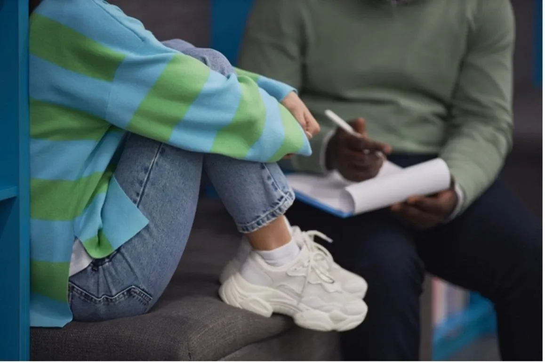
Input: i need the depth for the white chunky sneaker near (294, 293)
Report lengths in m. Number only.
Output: 2.196
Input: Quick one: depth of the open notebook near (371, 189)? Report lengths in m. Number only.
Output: 2.379
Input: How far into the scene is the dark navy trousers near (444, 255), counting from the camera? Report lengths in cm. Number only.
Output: 253.6
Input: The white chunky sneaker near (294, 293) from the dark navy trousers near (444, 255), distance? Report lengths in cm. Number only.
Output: 48.2
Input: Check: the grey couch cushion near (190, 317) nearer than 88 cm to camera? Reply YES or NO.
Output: NO
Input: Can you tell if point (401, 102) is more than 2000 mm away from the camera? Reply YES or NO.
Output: YES
